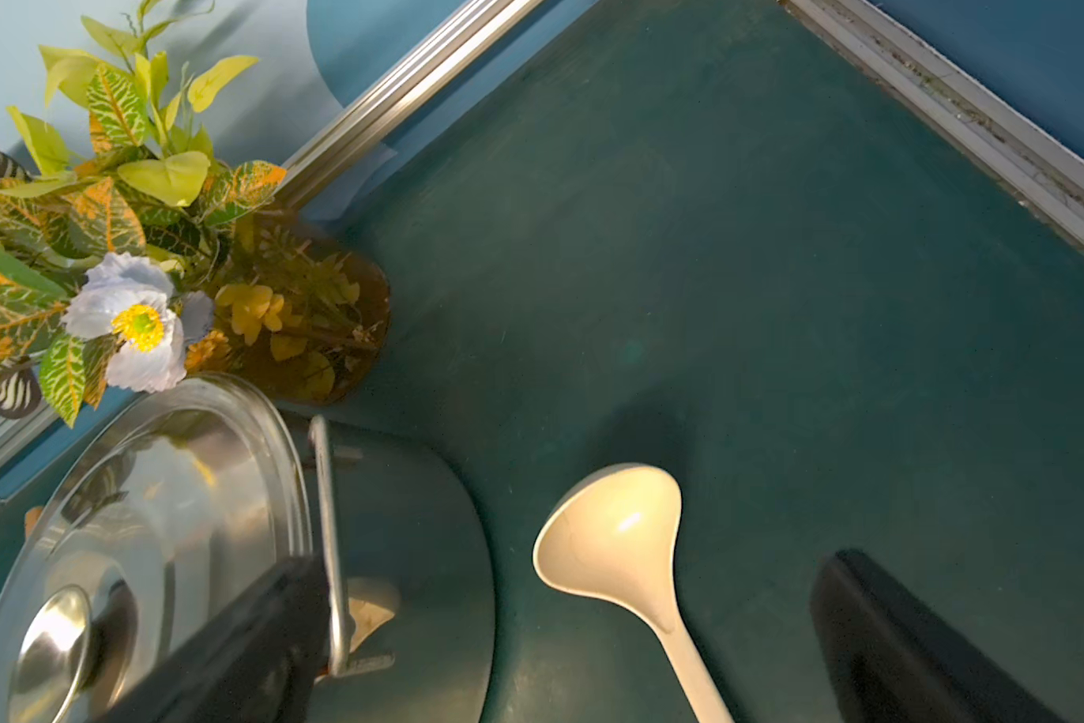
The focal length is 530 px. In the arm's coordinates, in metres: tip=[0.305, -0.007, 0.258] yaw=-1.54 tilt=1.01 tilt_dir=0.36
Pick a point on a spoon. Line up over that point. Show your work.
Spoon: at (604, 547)
Spot straight below the gripper: (768, 590)
Offset right in the image ≈ -0.083 m
Offset up in the image ≈ 0.020 m
Image right, in the arm's axes = (cos(yaw), sin(yaw)) = (cos(-1.54), sin(-1.54)) = (0.031, -1.000)
Image up, in the arm's axes = (-sin(yaw), cos(yaw)) = (1.000, 0.031)
Move = offset right × image right + offset up × image up = -0.083 × (0.031, -1.000) + 0.020 × (1.000, 0.031) = (0.017, 0.084) m
New position = tip + move = (0.305, -0.007) + (0.017, 0.084) = (0.322, 0.077) m
Length of the move = √(0.017² + 0.084²) = 0.086 m
Lined up to begin with (within 0.02 m)? 0.086 ≥ 0.02, so no
